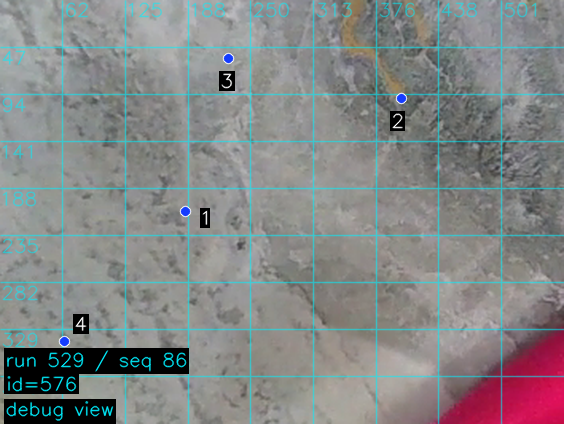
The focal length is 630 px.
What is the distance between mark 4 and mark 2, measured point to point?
6.5cm
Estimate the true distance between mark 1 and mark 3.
2.3cm
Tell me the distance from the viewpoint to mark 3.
9.5cm
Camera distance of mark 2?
10.2cm
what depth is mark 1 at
9.6cm
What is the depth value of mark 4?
9.3cm
